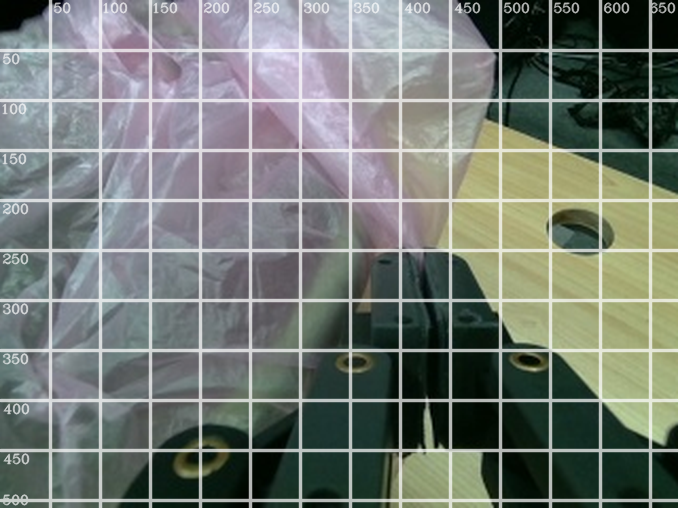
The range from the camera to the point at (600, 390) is 10.3 inches.
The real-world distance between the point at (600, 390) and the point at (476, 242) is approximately 5.4 inches.
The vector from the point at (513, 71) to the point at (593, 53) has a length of 12.1 inches.
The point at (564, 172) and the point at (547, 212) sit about 2.2 inches from each other.
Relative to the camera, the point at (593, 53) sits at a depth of 64.5 inches.
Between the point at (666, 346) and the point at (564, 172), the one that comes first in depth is the point at (666, 346).
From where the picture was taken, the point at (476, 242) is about 13.8 inches away.
